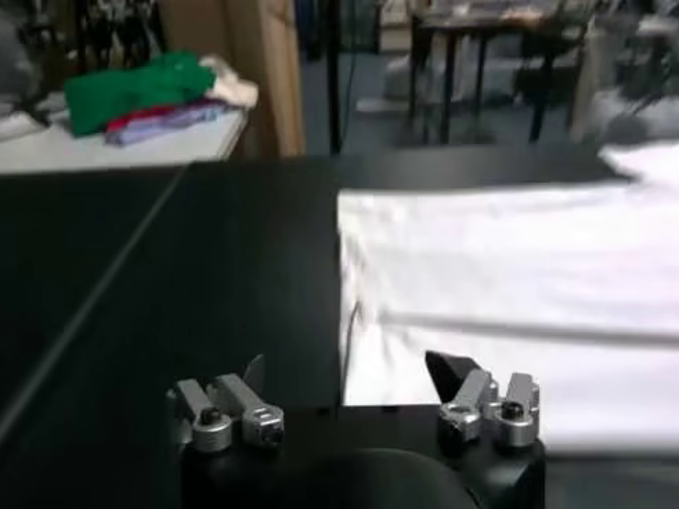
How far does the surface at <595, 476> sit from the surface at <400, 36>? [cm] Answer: Around 607.1cm, point to point.
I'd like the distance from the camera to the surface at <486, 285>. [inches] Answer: 15.8in.
